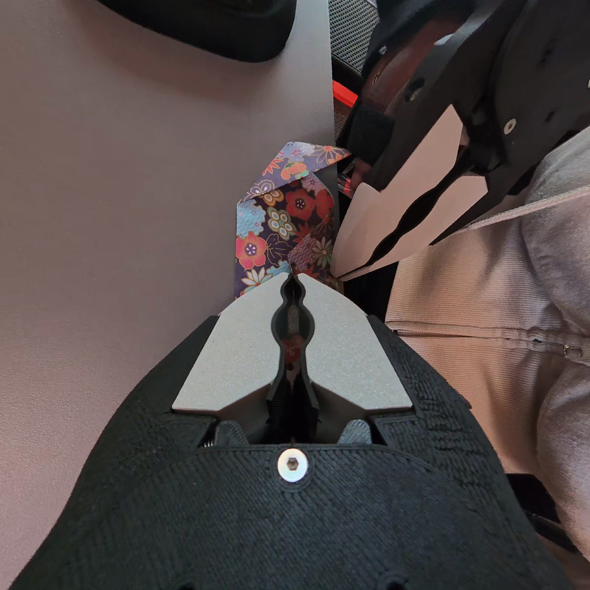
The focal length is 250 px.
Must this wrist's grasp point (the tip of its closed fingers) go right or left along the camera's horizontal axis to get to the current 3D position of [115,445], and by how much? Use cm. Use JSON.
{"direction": "left", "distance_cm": 4.0}

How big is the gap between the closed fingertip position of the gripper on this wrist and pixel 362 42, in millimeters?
271

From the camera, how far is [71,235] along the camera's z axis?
10.6 centimetres

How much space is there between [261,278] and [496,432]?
22.1cm

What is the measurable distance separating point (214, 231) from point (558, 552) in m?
0.399

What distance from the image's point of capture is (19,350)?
96 millimetres

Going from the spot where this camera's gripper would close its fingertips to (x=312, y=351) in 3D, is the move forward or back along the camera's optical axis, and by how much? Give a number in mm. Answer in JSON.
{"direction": "back", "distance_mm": 63}

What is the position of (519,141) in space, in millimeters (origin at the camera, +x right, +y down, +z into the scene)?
(106, -72, 116)

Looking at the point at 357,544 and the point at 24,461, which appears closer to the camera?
the point at 357,544

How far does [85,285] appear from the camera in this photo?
0.107 m

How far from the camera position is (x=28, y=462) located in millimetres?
94

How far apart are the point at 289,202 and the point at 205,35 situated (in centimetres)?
9.6

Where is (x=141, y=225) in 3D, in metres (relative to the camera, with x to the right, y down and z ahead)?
(-0.073, -0.033, 0.118)

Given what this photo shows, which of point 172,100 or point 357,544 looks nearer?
point 357,544

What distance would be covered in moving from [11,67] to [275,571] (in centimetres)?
19.0

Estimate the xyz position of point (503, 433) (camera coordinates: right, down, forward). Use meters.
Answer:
(0.161, 0.107, 0.191)

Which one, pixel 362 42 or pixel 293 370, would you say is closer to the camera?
pixel 293 370

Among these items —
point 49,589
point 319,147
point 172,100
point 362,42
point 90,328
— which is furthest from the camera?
point 362,42

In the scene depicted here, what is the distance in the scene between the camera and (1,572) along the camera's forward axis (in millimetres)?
88

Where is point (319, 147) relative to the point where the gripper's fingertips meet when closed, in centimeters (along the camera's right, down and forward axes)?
(1.6, -8.5, 1.5)

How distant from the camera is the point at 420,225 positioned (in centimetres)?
13.5

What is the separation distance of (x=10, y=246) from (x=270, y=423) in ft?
0.451

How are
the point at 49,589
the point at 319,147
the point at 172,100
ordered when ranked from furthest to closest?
the point at 319,147
the point at 172,100
the point at 49,589

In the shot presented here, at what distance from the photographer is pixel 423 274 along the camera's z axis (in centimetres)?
22.2

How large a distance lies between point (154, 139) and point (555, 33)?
0.168 metres

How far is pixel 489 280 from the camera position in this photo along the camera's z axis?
0.189 meters

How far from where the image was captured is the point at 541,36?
0.088m
